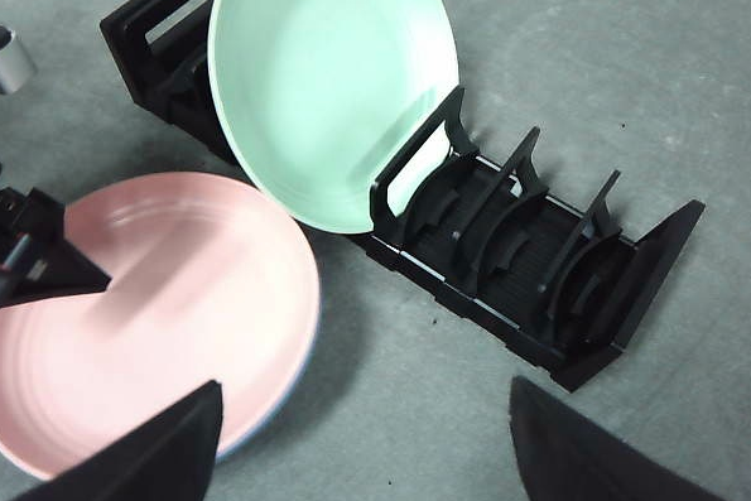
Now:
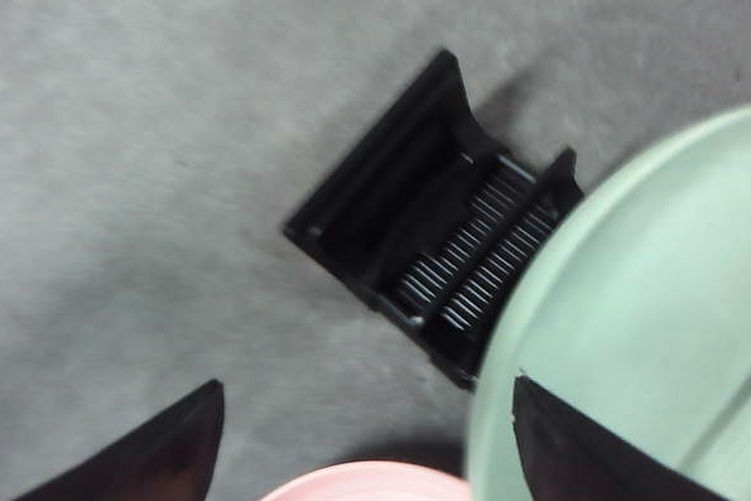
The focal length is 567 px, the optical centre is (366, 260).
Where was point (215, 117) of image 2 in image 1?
[54, 14]
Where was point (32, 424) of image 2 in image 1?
out of view
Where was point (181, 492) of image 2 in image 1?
on the gripper
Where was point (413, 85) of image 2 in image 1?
out of view
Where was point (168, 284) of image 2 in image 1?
[2, 113]
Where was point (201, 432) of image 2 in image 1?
on the gripper
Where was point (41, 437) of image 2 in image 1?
out of view
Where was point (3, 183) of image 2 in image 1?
out of view
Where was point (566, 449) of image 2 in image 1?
on the gripper
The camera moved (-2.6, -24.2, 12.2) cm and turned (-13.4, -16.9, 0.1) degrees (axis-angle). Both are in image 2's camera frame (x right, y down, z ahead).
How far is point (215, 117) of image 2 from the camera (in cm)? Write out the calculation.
In image 1: (54, 14)
Lens distortion: small
Without the rotation = (54, 14) rotated by (13.4, 16.9, -0.1) degrees = (220, -123)
Disparity in y = -123 - 117 = -240 px
Pixels from centre = -123 - 260 = -383 px
Depth = (focal length × move down - pixels from centre × move ahead) / disparity = (567 × (-24.2) - (-383) × 12.2) / (-240) = (-13721.4 - (-4672.6)) / (-240) = -9048.8 / (-240) = 37.7 cm
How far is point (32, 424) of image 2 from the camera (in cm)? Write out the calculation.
In image 1: out of view, so can't triangulate
Depth ≈ 35.6 cm
